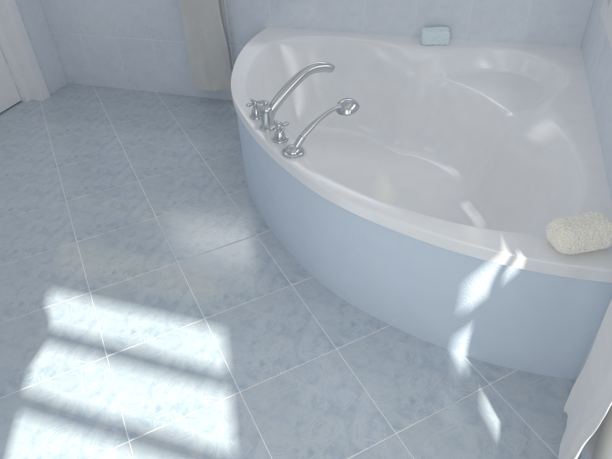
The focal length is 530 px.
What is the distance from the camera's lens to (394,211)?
1517 millimetres

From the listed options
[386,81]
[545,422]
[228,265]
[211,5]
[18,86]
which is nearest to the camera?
[545,422]

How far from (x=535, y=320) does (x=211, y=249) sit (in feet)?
3.98

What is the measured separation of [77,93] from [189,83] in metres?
0.76

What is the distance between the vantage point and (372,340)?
67.8 inches

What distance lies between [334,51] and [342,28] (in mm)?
127

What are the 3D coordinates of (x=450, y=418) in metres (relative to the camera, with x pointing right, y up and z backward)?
(0.41, -0.53, -1.49)

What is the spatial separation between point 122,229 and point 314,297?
913 millimetres

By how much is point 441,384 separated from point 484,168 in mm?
1017

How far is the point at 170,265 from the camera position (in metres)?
2.05

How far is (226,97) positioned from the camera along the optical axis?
318 cm

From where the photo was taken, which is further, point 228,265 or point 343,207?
point 228,265

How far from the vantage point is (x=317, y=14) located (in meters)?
2.71

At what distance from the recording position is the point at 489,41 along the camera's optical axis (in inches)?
99.5

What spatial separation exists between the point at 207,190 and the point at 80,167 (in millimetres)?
719

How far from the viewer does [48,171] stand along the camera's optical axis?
2.63 metres

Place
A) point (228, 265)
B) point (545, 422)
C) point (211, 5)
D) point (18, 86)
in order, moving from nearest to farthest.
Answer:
point (545, 422)
point (228, 265)
point (211, 5)
point (18, 86)

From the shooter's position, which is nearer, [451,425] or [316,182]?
[451,425]

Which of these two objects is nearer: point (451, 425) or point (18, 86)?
point (451, 425)

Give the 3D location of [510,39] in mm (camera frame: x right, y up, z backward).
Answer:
(960, 896, -2493)

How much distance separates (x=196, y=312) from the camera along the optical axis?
1.85 meters

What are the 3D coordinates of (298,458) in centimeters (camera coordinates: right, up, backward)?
(-2, -61, -142)

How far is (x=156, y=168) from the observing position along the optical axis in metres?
2.61
